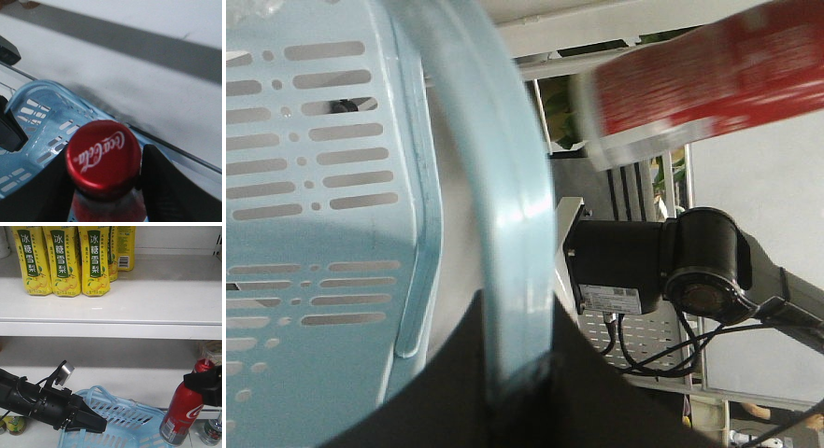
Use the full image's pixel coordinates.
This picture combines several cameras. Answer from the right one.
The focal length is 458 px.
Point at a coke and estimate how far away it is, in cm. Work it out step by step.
Pixel: (712, 79)
Opposite edges: (691, 32), (720, 135)
Size in pixels = √((720 − 691)² + (135 − 32)²) = 107 px
Physical size ≈ 4.9 cm
Depth = focal length × physical size / size in pixels = 458 × 4.9 / 107 = 21.0 cm
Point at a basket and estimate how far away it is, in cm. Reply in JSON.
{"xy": [320, 187], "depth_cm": 27.0}
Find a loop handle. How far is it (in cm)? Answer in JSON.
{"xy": [516, 215], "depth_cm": 7.3}
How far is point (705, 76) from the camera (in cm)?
20.5
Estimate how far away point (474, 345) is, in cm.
8.3
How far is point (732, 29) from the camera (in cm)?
20.2
